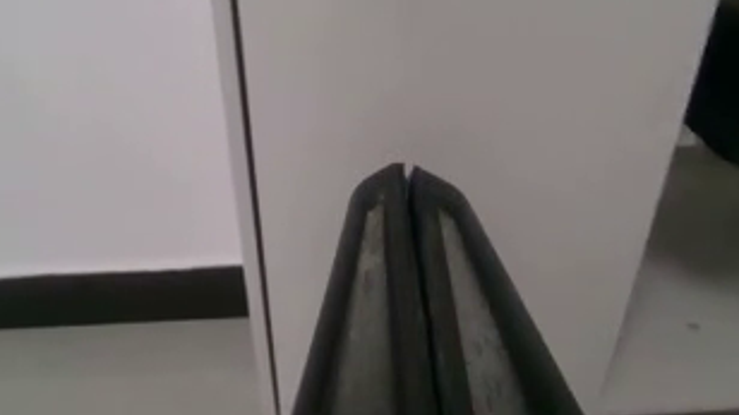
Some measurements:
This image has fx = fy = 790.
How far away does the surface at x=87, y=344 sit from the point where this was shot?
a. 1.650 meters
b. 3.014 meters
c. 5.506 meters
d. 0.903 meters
d. 0.903 meters
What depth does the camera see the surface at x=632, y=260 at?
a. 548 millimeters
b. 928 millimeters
a. 548 millimeters
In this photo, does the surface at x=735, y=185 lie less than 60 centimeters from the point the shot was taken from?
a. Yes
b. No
b. No
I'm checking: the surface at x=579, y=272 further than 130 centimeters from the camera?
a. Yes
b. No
b. No
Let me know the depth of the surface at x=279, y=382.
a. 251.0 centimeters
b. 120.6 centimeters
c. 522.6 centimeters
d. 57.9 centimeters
d. 57.9 centimeters
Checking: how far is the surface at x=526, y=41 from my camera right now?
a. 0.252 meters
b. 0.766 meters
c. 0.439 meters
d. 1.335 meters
c. 0.439 meters
